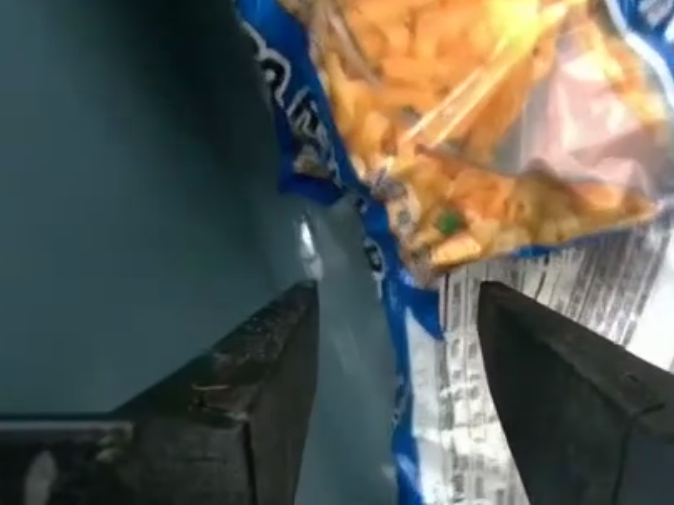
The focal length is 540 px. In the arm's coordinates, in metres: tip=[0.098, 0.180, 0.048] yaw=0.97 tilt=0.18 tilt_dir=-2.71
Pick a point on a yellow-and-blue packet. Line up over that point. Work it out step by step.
Yellow-and-blue packet: pixel (546, 71)
Going straight down, the gripper lands at: (402, 292)
Gap right in the picture ≈ 0.022 m
Gap up in the picture ≈ 0.045 m
Picture right, in the arm's axes = (cos(yaw), sin(yaw)) = (cos(0.97), sin(0.97)) = (0.565, 0.825)
Picture up, in the arm's axes = (-sin(yaw), cos(yaw)) = (-0.825, 0.565)
Move = gap right × picture right + gap up × picture up = 0.022 × (0.565, 0.825) + 0.045 × (-0.825, 0.565) = (-0.025, 0.044) m
New position = tip + move = (0.098, 0.180) + (-0.025, 0.044) = (0.073, 0.224) m
Distance to move = √((-0.025)² + 0.044²) = 0.051 m
Already lined up (within 0.02 m)? 0.051 ≥ 0.02, so no
